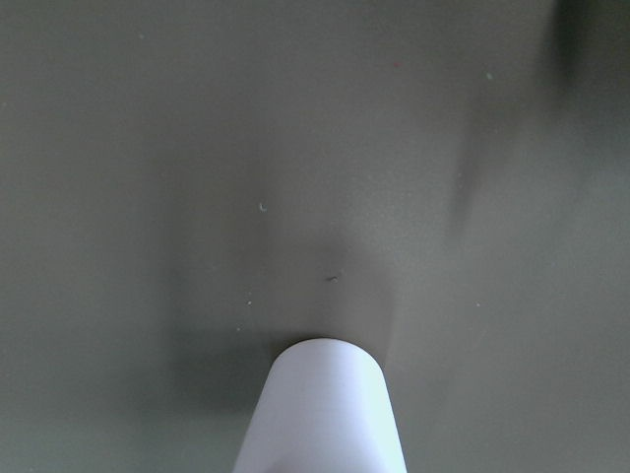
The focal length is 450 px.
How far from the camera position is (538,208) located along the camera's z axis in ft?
0.597

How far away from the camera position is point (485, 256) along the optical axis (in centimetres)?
19.5

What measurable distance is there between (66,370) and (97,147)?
0.136 meters

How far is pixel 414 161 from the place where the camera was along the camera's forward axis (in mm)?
175

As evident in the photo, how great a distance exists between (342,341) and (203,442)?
11.7 centimetres

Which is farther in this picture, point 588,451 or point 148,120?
point 588,451

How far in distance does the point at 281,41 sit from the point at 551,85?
0.095 m

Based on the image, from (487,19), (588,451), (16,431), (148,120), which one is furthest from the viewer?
(16,431)

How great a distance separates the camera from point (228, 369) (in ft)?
0.781

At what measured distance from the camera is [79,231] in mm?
201

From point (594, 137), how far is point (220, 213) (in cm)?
14.7

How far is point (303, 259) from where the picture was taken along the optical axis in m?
0.201

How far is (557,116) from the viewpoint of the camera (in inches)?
6.44

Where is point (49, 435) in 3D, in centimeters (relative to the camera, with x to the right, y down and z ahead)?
(-16.3, 12.2, 27.7)

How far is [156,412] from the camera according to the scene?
259mm

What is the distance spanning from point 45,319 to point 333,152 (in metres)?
0.170

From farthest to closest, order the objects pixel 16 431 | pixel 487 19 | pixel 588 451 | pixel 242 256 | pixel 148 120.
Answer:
pixel 16 431 > pixel 588 451 > pixel 242 256 > pixel 148 120 > pixel 487 19

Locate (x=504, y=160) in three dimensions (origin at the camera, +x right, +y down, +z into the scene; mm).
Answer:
(71, -28, 173)

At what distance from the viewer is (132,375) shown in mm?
246

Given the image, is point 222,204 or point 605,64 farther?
point 222,204

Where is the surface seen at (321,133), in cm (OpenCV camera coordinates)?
(0.2, -3.8, 17.2)

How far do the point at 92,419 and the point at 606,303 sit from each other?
0.280m
